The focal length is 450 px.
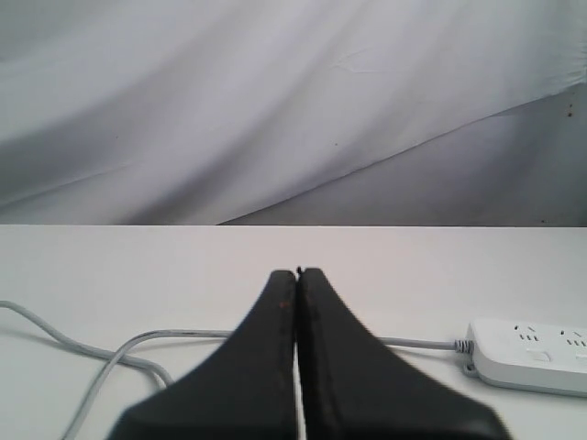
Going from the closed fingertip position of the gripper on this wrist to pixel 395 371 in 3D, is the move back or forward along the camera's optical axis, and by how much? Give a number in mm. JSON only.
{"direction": "back", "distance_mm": 51}

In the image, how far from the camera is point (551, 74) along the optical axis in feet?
2.725

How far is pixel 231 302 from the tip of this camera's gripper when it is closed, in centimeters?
40.7

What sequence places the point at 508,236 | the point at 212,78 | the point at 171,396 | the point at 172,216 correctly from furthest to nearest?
the point at 172,216 → the point at 212,78 → the point at 508,236 → the point at 171,396

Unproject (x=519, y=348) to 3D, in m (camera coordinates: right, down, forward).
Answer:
(0.203, 0.133, 0.408)

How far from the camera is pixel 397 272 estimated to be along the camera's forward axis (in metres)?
0.583

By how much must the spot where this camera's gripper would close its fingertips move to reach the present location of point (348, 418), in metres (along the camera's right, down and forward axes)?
(0.005, -0.006, -0.066)

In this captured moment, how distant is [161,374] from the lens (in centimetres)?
40.2

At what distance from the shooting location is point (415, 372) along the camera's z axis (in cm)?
7.0

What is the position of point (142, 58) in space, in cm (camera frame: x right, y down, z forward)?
(-24.5, -23.2, 74.4)

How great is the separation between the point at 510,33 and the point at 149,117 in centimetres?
64.0

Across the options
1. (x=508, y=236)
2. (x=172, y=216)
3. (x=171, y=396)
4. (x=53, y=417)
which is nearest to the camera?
(x=171, y=396)

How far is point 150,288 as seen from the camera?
537 mm

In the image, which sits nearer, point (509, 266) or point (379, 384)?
point (379, 384)

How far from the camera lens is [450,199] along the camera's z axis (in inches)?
36.09

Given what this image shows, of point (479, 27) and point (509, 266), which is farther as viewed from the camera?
point (479, 27)

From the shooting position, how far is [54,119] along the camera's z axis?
2.485ft

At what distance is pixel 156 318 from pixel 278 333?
0.435 metres

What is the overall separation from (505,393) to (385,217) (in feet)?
1.767

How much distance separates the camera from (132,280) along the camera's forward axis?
1.807ft

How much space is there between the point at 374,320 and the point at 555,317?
201mm

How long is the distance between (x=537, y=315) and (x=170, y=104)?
2.039ft

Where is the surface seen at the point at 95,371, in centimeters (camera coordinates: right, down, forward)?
(-17.5, 15.3, 40.7)

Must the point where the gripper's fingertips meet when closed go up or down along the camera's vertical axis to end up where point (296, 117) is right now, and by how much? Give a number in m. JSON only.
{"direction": "up", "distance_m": 0.179}

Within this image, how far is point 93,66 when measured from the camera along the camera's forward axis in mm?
739

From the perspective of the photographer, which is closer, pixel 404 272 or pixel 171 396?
pixel 171 396

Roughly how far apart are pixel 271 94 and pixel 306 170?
15.7 centimetres
